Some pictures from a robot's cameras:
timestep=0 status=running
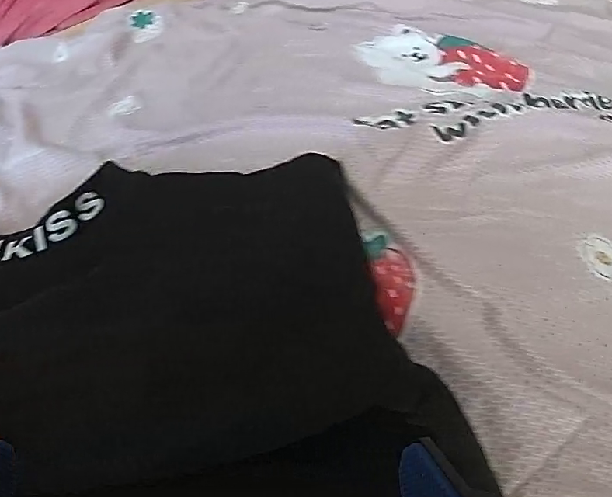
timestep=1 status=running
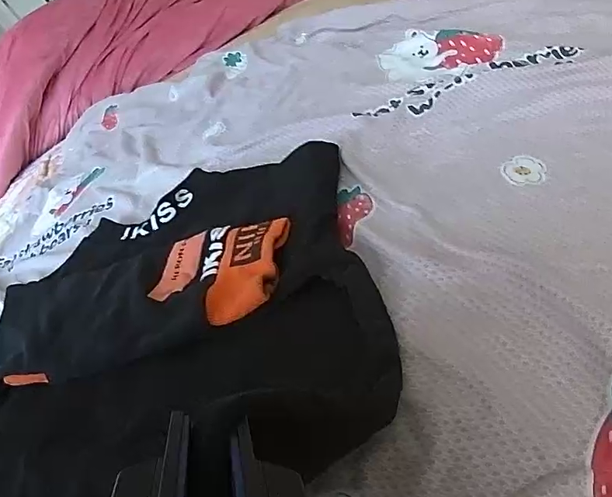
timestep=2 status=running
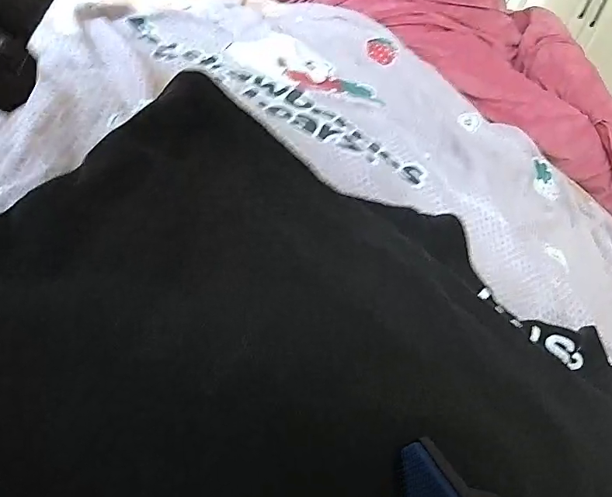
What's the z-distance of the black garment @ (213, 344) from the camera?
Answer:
11.7 centimetres
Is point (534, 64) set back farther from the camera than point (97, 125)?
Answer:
yes
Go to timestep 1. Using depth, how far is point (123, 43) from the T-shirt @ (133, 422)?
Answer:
105.1 centimetres
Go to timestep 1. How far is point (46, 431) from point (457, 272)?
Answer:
31.0 centimetres
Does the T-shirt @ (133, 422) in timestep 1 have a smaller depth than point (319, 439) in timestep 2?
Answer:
no
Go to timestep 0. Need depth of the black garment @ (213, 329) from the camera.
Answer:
21.1 centimetres
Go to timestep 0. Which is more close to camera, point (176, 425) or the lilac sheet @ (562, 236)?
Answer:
point (176, 425)
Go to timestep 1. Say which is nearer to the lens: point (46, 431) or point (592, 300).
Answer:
point (592, 300)
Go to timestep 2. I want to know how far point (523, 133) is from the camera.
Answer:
61.5 centimetres
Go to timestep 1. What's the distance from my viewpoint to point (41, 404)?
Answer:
32.8 centimetres
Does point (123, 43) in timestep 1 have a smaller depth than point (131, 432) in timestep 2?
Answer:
no
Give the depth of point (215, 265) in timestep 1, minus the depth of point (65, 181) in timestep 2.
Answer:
21.1 centimetres
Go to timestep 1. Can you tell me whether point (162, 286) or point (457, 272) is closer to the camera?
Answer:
point (457, 272)
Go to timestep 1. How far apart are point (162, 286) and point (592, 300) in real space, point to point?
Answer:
31.4 centimetres
